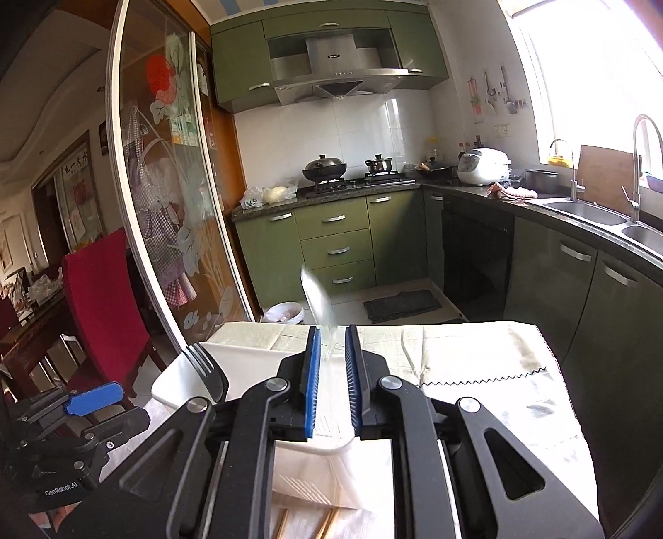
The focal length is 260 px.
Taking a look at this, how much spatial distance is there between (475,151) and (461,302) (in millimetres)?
881

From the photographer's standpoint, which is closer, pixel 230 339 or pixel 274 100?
pixel 230 339

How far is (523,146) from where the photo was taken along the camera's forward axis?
104.5cm

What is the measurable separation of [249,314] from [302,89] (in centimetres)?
162.9

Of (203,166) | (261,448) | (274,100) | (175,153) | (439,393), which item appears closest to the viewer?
(261,448)

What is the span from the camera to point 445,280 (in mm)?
1522

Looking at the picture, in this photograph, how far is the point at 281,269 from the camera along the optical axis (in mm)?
1749

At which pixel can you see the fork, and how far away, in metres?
(207, 369), 0.168 metres

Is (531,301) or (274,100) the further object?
(274,100)

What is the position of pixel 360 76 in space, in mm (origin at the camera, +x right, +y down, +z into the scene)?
(213, -1334, 1340)

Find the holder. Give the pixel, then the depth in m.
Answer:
(249, 357), 0.167 m

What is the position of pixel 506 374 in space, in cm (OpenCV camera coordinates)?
(23.2, 13.1, 25.6)

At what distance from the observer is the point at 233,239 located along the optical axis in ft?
5.308

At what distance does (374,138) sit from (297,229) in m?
1.065

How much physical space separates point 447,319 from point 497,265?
61.1 centimetres

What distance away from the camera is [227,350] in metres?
0.172

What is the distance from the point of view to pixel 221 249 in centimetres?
139.2

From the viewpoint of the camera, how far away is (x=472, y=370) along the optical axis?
0.284 m

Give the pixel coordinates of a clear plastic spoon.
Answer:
[317,299]

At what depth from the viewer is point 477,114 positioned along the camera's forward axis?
1346mm
